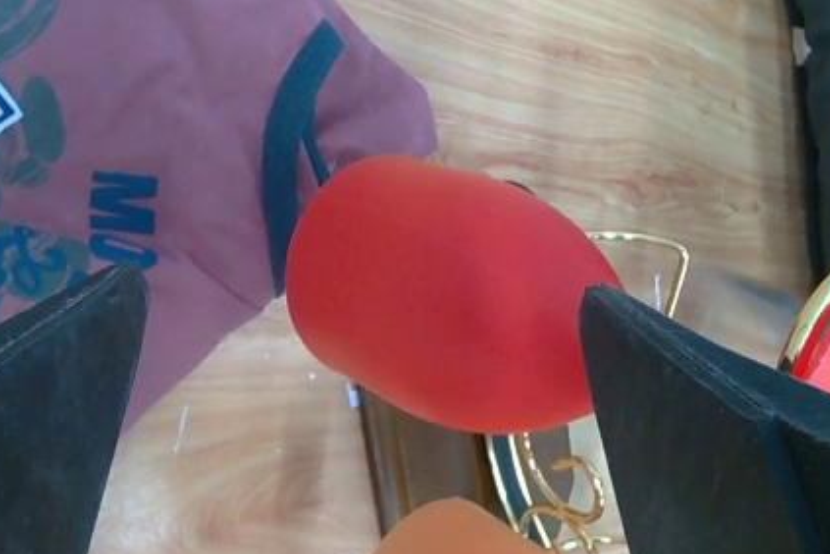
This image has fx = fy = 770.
What's the fingertip-to-target distance if the target is the maroon T-shirt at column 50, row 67? Answer: 20.1 centimetres
